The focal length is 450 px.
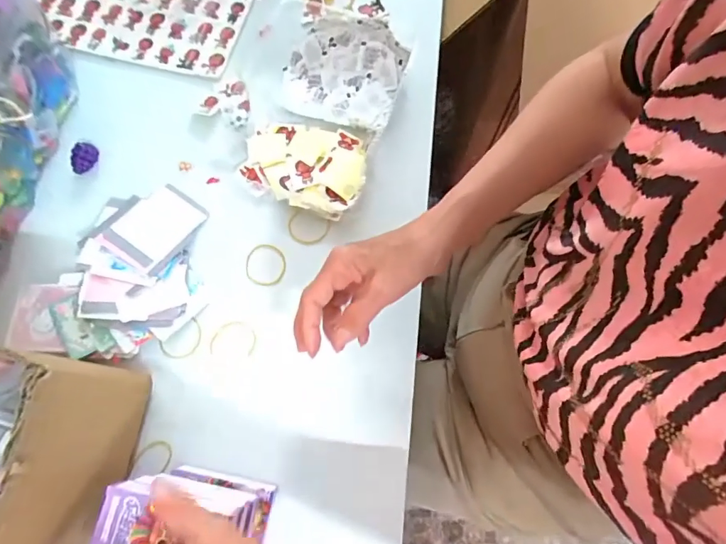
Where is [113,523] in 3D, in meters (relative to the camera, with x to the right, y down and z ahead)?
(-0.171, 0.172, 0.310)

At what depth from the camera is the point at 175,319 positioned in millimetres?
433

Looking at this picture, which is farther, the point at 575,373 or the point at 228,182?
the point at 228,182

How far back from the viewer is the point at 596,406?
0.863ft

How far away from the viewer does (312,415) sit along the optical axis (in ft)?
1.368

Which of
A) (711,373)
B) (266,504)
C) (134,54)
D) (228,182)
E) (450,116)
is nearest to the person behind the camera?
(711,373)

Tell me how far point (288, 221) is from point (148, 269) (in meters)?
0.144

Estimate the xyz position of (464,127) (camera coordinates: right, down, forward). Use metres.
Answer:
(0.154, -0.220, 0.686)

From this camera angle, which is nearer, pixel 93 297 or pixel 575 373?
pixel 575 373

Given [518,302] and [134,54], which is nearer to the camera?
[518,302]

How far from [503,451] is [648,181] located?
0.295 meters

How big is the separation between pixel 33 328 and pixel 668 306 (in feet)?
1.654

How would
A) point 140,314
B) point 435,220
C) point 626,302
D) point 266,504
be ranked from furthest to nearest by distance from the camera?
1. point 140,314
2. point 266,504
3. point 435,220
4. point 626,302

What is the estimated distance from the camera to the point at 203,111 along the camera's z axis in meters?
0.514

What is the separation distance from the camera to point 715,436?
202 millimetres

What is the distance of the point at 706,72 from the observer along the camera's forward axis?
240 mm

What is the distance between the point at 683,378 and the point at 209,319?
1.248 feet

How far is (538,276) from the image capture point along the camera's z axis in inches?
14.73

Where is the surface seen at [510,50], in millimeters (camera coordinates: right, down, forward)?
(184, -277, 565)

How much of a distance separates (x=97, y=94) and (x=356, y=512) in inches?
20.88

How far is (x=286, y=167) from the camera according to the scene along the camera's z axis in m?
0.480

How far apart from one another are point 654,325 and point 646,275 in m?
0.029

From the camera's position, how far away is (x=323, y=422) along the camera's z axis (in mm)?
415
